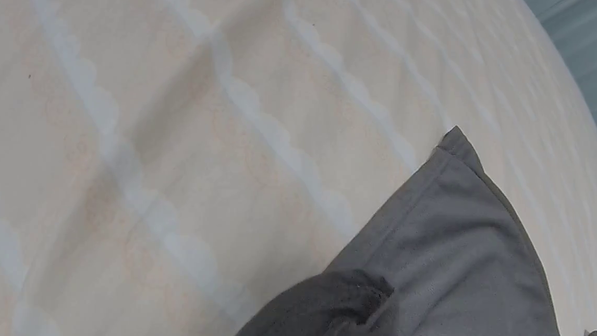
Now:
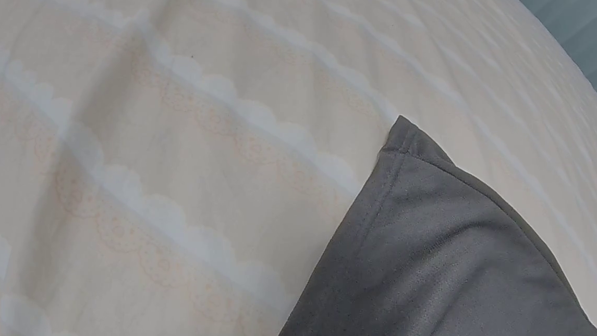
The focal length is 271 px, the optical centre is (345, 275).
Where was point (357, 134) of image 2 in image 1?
[422, 129]
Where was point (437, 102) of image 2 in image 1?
[482, 126]
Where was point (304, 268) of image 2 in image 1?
[368, 209]
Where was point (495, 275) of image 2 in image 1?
[499, 269]
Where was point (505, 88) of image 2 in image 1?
[535, 134]
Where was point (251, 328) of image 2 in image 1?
[320, 239]
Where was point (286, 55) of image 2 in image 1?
[382, 52]
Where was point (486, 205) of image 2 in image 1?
[503, 214]
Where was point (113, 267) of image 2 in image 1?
[220, 154]
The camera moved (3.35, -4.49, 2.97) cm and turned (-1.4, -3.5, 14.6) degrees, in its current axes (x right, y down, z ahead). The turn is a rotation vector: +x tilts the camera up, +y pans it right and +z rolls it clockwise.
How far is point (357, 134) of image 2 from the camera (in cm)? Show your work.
In image 1: (422, 129)
Lens distortion: too large to triangulate
Depth by eye ≈ 16.0 cm
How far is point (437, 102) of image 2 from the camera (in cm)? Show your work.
In image 1: (482, 126)
Lens distortion: too large to triangulate
Depth by eye ≈ 19.9 cm
